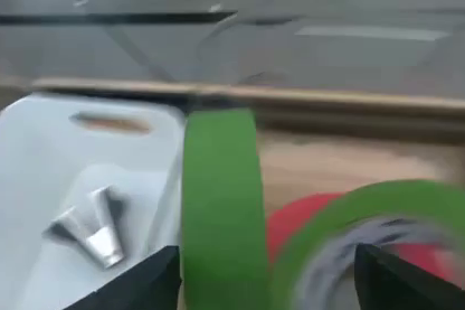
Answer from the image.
Before approaching the green tape roll at (220,246), the arm must first move 1.4 cm left and 0.9 cm up.
From the hand's current position, the red roll at (284,221) is to the right.
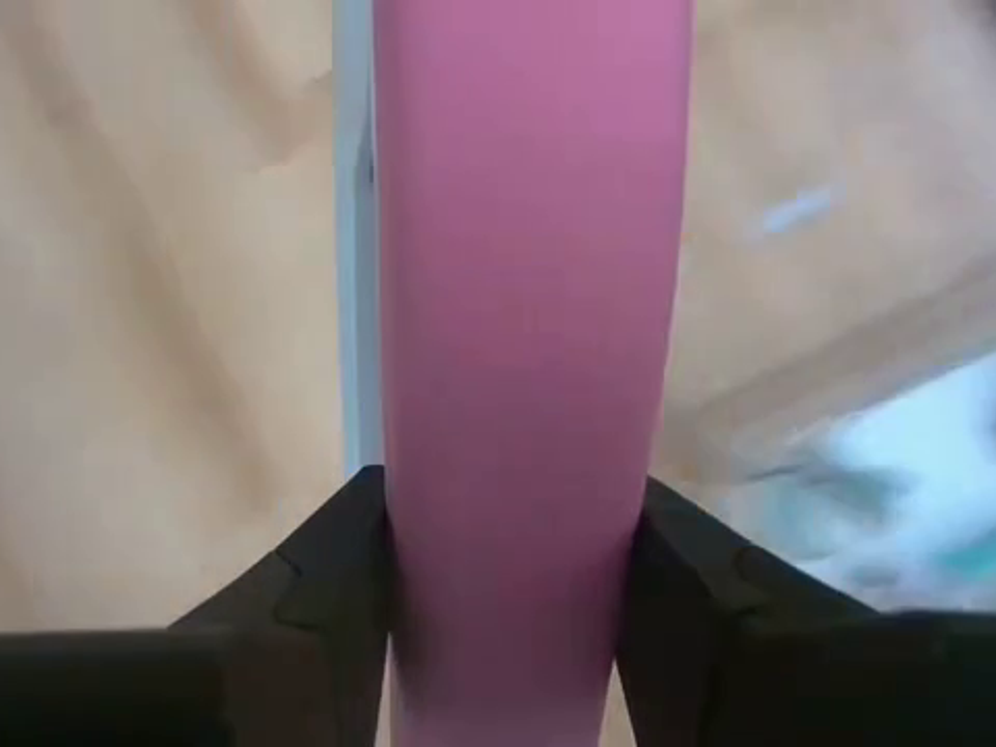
Before approaching the stapler at (526,312), the arm must first move 0.1 cm right and 3.6 cm up.
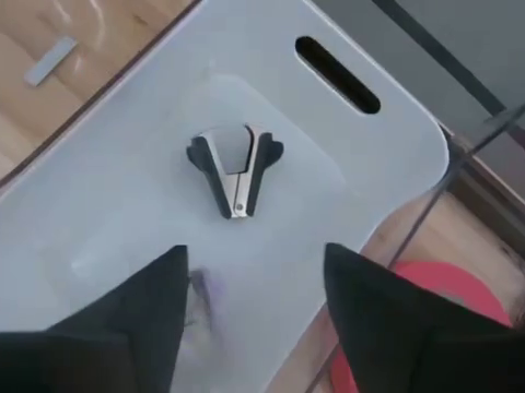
Before approaching the red tape roll, the arm must first move 15.1 cm right and 7.7 cm down.
